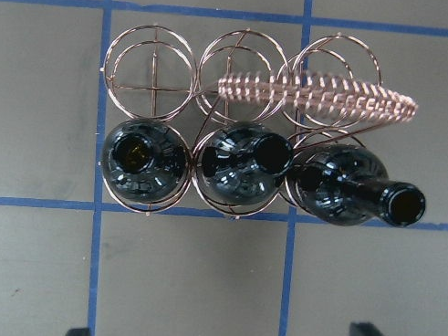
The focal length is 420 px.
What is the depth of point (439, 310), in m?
0.536
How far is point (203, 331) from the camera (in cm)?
52.6
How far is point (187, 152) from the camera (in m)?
0.386
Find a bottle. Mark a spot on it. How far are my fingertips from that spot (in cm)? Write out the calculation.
Where the fingertips would meet: at (218, 333), depth ≈ 16.0 cm
Bottle: at (339, 182), depth ≈ 34.1 cm
Ahead = object depth − fingertip depth = 34.1 − 16.0 = 18.1 cm
Right of the fingertips ≈ 11.1 cm
Down from the fingertips ≈ -5.5 cm
Distance = √(ahead² + right² + down²) = √(18.1² + 11.1² + (-5.5)²) = 21.9 cm
